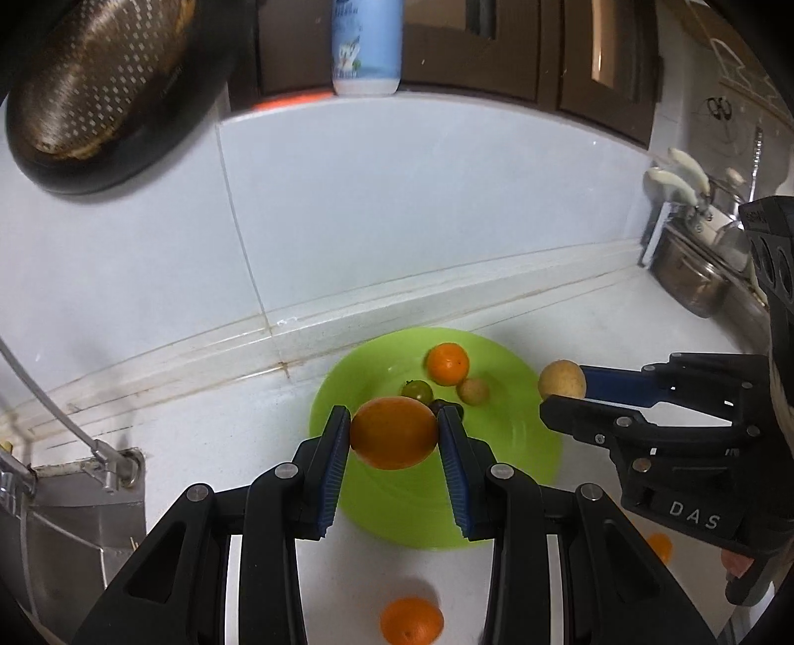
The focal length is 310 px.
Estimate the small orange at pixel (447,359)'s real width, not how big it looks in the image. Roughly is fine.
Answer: Around 0.04 m
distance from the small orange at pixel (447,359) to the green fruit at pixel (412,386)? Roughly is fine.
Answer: Around 0.04 m
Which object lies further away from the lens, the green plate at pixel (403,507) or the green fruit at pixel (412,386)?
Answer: The green fruit
